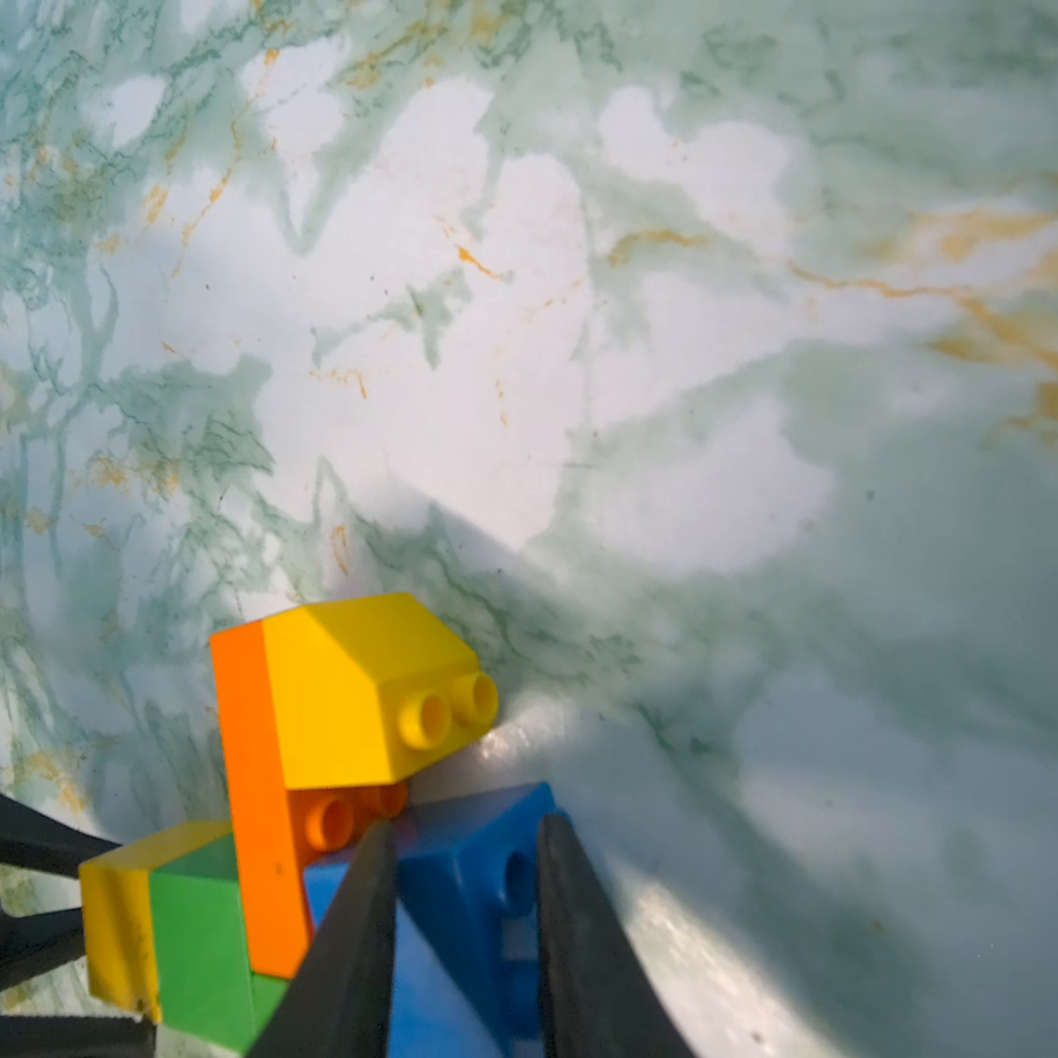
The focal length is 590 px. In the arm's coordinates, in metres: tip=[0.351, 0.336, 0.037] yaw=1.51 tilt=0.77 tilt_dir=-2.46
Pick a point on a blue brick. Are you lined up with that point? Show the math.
Blue brick: pixel (470, 879)
Spot straight below the gripper: (452, 854)
Offset right in the image ≈ 0.006 m
Offset up in the image ≈ 0.000 m
Image right, in the arm's axes = (cos(yaw), sin(yaw)) = (cos(1.51), sin(1.51)) = (0.061, 0.998)
Image up, in the arm's axes = (-sin(yaw), cos(yaw)) = (-0.998, 0.061)
Move = offset right * image right + offset up * image up = 0.006 * (0.061, 0.998) + 0.000 * (-0.998, 0.061) = (0.000, 0.006) m
Goal = tip + move = (0.351, 0.336) + (0.000, 0.006) = (0.351, 0.342) m
Length of the move = sqrt(0.000^2 + 0.006^2) = 0.006 m
Lined up (within 0.02 m)? 0.006 < 0.02, so yes
